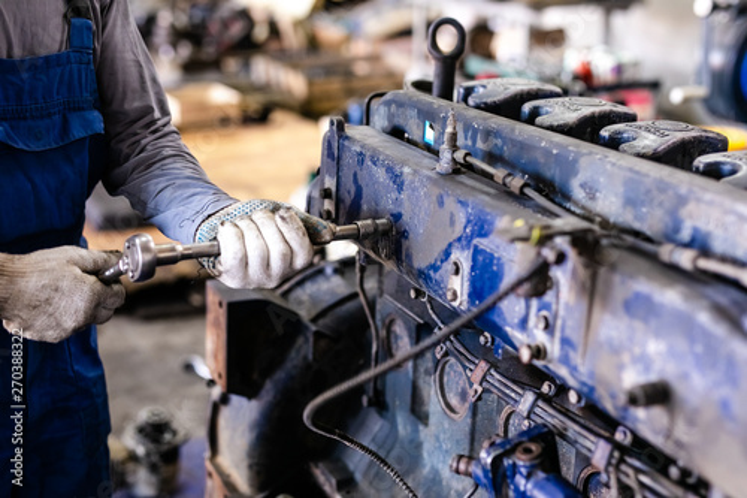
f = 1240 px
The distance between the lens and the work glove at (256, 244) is 1.3 m.
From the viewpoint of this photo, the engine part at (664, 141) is 1.2 m away.
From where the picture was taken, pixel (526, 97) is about 1.4 m away.
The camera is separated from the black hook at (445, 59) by 1.5 m.
